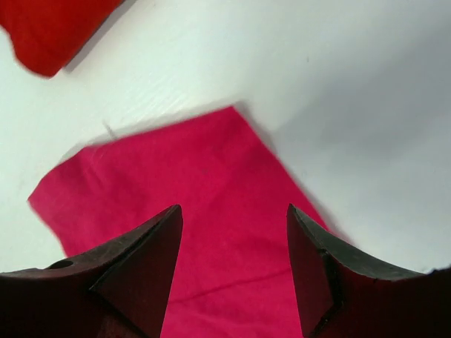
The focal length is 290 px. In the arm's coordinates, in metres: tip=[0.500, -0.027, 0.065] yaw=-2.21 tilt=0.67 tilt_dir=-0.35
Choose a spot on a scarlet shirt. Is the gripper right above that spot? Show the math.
Scarlet shirt: at (53, 30)
Going straight down, the gripper lands at: (252, 187)
Gap right in the image ≈ -0.122 m
Gap up in the image ≈ 0.100 m
Image right, in the arm's axes = (cos(yaw), sin(yaw)) = (cos(-2.21), sin(-2.21)) = (-0.597, -0.803)
Image up, in the arm's axes = (-sin(yaw), cos(yaw)) = (0.803, -0.597)
Move = gap right * image right + gap up * image up = -0.122 * (-0.597, -0.803) + 0.100 * (0.803, -0.597) = (0.153, 0.038) m
Target = tip + move = (0.500, -0.027) + (0.153, 0.038) = (0.653, 0.011) m
Length of the move = sqrt(0.153^2 + 0.038^2) = 0.158 m
Lined up (within 0.02 m)? 0.158 >= 0.02, so no
